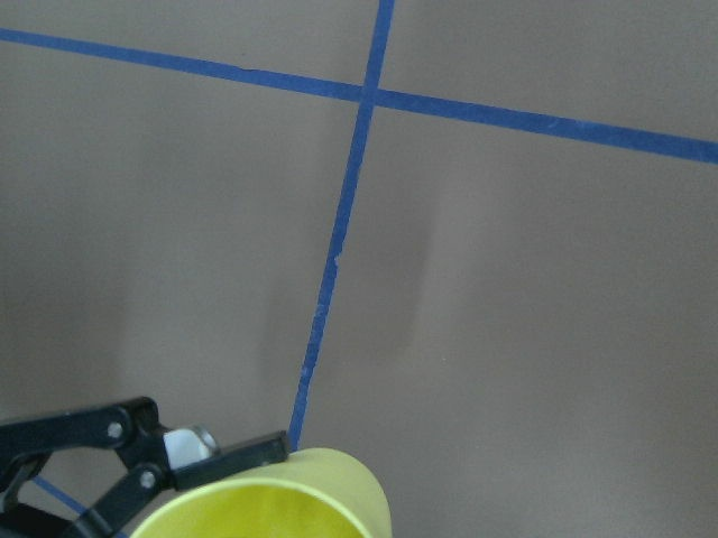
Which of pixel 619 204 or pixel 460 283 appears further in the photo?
pixel 460 283

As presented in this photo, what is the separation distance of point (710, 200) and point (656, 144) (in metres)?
0.037

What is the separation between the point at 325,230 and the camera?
337mm

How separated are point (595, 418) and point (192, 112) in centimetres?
32.8

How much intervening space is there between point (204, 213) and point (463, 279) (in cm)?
19.5

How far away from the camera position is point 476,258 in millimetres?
300

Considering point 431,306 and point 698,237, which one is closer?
point 698,237

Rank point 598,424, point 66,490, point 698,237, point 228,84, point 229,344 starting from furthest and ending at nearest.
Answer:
point 66,490 → point 229,344 → point 228,84 → point 598,424 → point 698,237

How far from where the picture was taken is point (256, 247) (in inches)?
14.24

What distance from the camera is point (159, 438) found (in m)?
0.173

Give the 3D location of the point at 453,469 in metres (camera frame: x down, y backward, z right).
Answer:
(0.124, -0.317, 0.058)

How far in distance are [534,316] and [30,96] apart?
44.2 cm

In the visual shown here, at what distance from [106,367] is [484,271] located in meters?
0.328

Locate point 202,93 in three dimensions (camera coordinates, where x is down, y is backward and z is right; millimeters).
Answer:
(-123, -367, -111)

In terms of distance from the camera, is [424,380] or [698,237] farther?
[424,380]

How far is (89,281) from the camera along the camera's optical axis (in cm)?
43.5

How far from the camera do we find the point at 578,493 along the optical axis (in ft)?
0.947

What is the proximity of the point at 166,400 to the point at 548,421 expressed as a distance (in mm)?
288

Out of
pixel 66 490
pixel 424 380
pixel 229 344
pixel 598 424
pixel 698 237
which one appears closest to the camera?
pixel 698 237

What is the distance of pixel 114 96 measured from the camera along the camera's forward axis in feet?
1.320

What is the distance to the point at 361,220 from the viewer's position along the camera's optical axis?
32.7 cm

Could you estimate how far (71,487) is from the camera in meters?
0.481

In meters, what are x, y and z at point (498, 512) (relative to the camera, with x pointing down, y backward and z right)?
(0.147, -0.308, 0.083)
